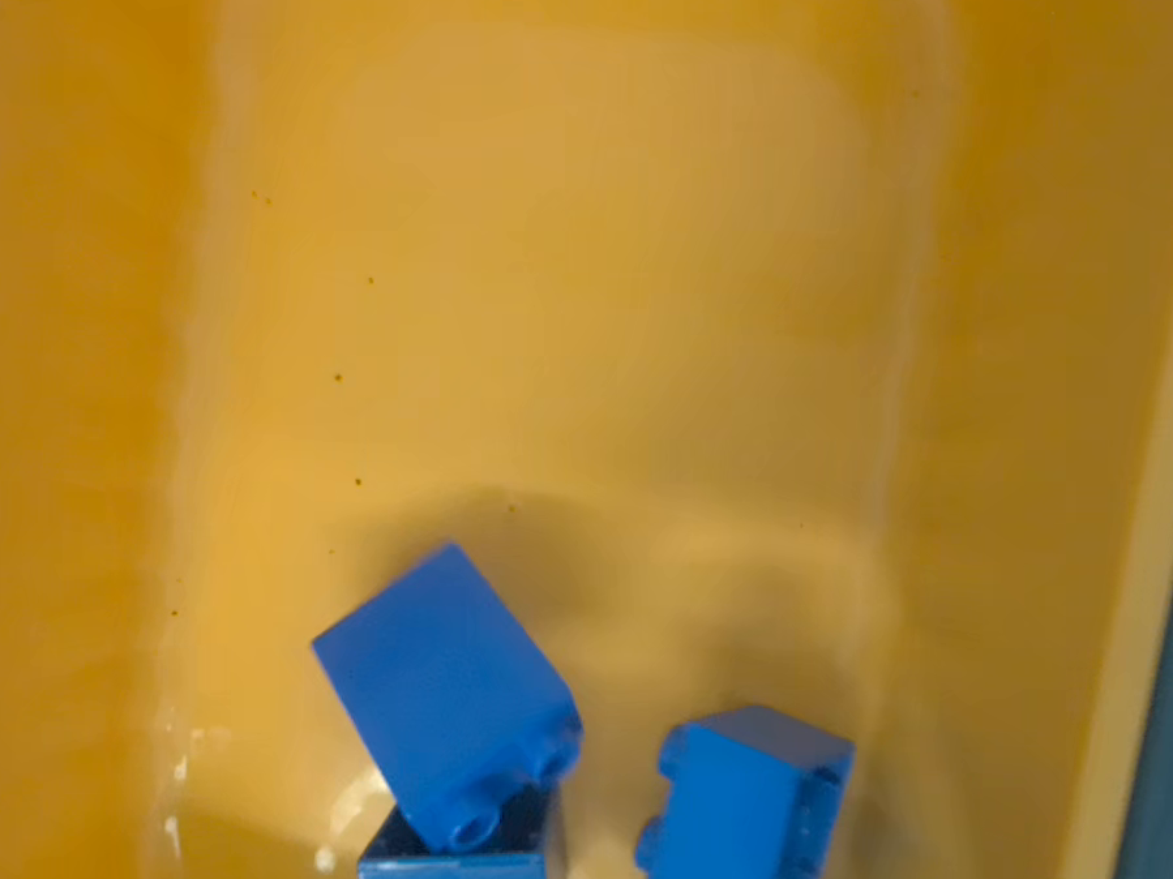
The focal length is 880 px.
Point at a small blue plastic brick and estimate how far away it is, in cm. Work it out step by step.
Pixel: (456, 698)
Opposite edges: (374, 597), (516, 794)
Size in pixels = sqrt((516 - 374)**2 + (794 - 597)**2) = 243 px
Actual size ~ 4.1 cm
Distance from the camera = focal length * actual size / size in pixels = 880 * 4.1 / 243 = 14.8 cm
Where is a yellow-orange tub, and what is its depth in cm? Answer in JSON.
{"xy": [604, 176], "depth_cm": 16.4}
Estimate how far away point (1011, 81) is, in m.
0.137
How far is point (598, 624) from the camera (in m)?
0.171
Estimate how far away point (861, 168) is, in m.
0.157
